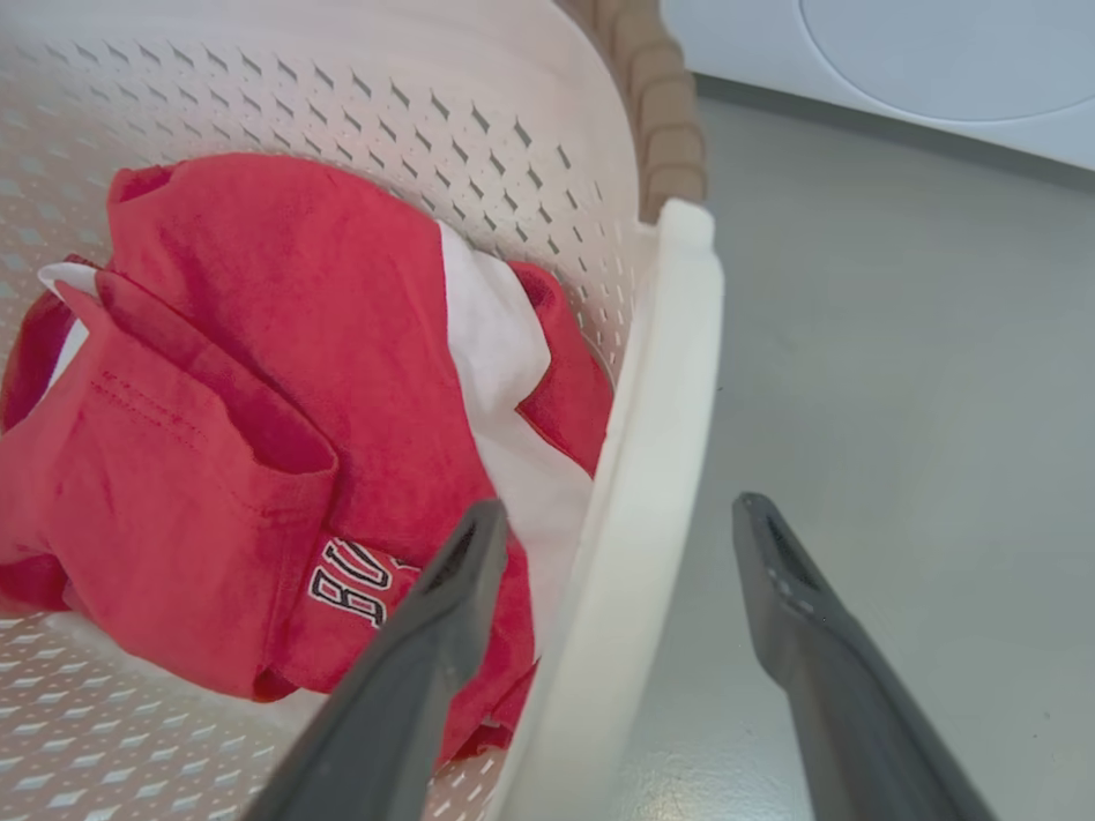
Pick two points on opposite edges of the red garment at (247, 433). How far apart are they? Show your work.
Physical span: about 15.9 cm
Edges: (164, 665), (342, 174)
Span in pixels = sqrt((342 - 164)^2 + (665 - 174)^2) = 522 px
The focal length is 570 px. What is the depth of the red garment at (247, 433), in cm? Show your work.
Depth = focal length * physical span / span in pixels = 570 * 15.9 / 522 = 17.4 cm
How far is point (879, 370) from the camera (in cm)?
22.9
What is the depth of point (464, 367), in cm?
17.1
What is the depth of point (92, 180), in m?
0.201
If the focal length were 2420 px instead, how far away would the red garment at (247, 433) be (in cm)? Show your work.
Depth = focal length * physical span / span in pixels = 2420 * 15.9 / 522 = 73.7 cm
